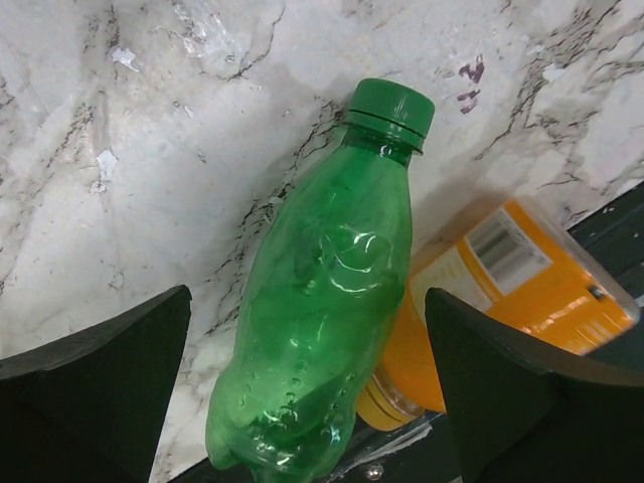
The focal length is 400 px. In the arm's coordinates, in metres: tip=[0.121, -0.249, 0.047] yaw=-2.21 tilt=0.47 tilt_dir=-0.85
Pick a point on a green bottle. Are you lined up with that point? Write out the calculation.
Green bottle: pixel (325, 289)
Going straight down, the gripper lands at: (307, 296)
Error right in the picture ≈ 0.005 m
Error up in the picture ≈ 0.012 m
Picture right, in the arm's axes = (cos(yaw), sin(yaw)) = (cos(-2.21), sin(-2.21)) = (-0.597, -0.803)
Picture up, in the arm's axes = (-sin(yaw), cos(yaw)) = (0.803, -0.597)
Move = error right × picture right + error up × picture up = 0.005 × (-0.597, -0.803) + 0.012 × (0.803, -0.597) = (0.007, -0.011) m
New position = tip + move = (0.121, -0.249) + (0.007, -0.011) = (0.128, -0.260) m
Distance to move = √(0.007² + (-0.011)²) = 0.013 m
Lined up (within 0.02 m)? 0.013 < 0.02, so yes
